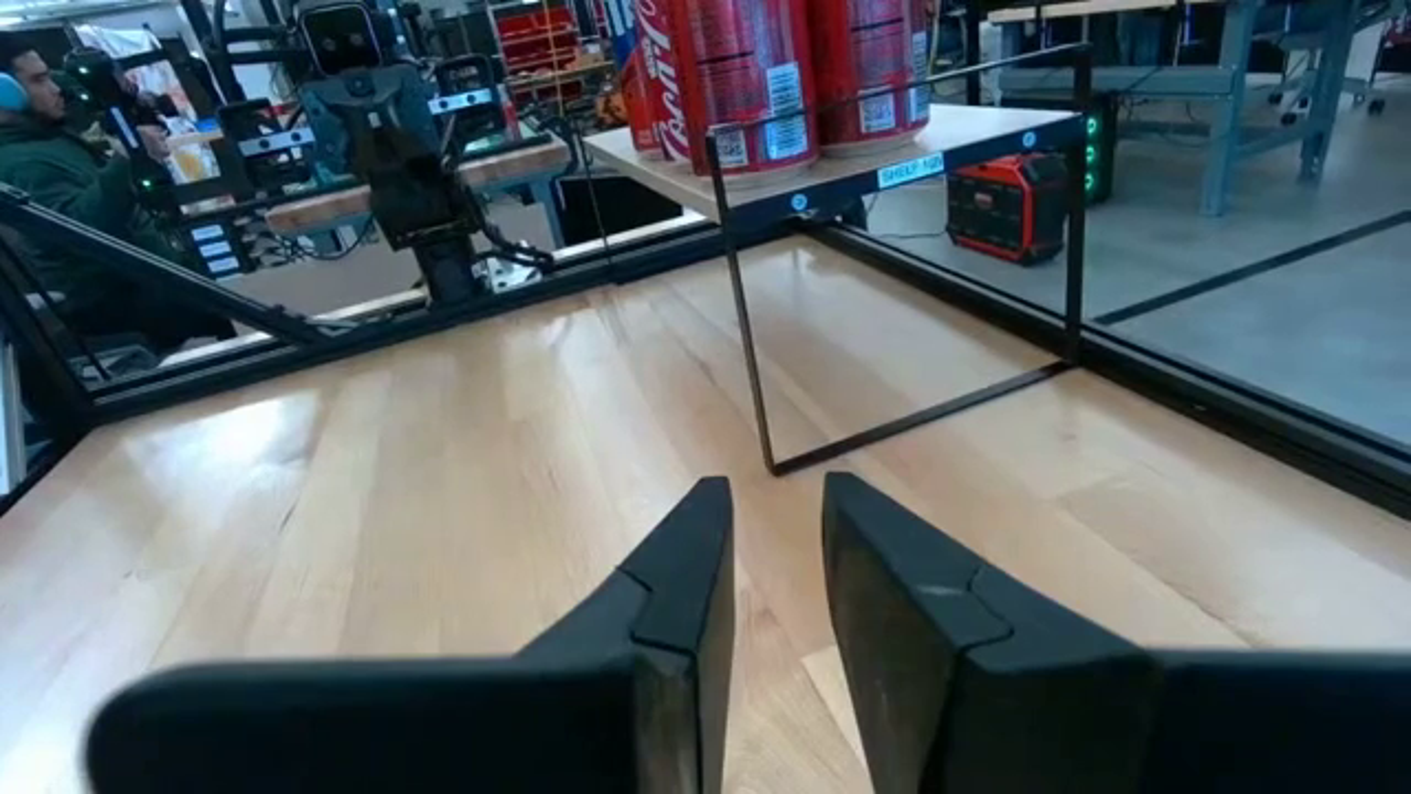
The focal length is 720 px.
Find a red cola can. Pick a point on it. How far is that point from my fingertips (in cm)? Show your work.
Where the fingertips would meet: at (771, 518), depth ≈ 10.9 cm
Red cola can: at (737, 36), depth ≈ 31.1 cm
Forward = object depth - fingertip depth = 31.1 - 10.9 = 20.2 cm
Right of the fingertips ≈ 0.5 cm
Down from the fingertips ≈ -17.5 cm
Total distance = √(forward² + right² + down²) = √(20.2² + 0.5² + (-17.5)²) = 26.7 cm
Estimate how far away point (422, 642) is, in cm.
32.3
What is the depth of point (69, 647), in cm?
37.0
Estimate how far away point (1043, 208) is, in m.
3.037
